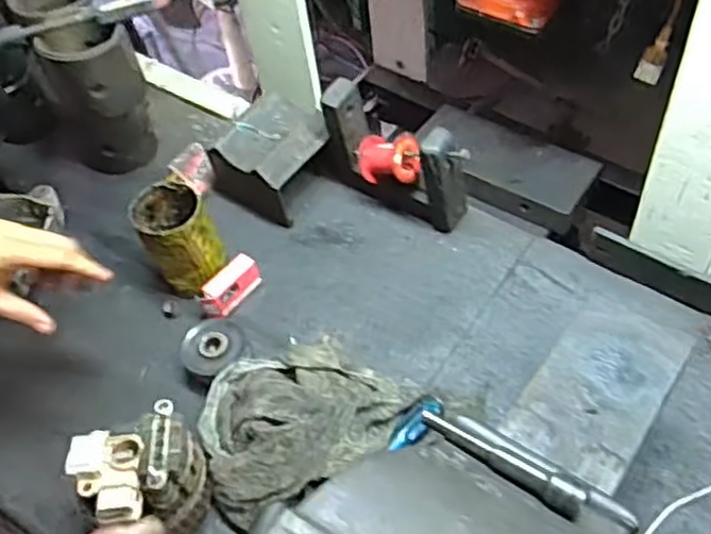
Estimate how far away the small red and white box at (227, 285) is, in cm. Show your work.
Endpoints: (203, 311), (256, 262)
Actual size: about 8.1 cm
Apparent size = sqrt((256 - 203)^2 + (311 - 262)^2) = 72 px
Focal length: about 720 px
Depth = focal length * actual size / apparent size = 720 * 8.1 / 72 = 81.0 cm
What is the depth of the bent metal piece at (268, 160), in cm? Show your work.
Endpoints: (287, 100), (242, 205)
Actual size: about 14.0 cm
Apparent size = sqrt((287 - 242)^2 + (205 - 100)^2) = 114 px
Depth = focal length * actual size / apparent size = 720 * 14.0 / 114 = 88.4 cm
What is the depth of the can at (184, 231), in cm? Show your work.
Endpoints: (146, 188), (200, 294)
Actual size: about 13.1 cm
Apparent size = sqrt((200 - 146)^2 + (294 - 188)^2) = 119 px
Depth = focal length * actual size / apparent size = 720 * 13.1 / 119 = 79.3 cm
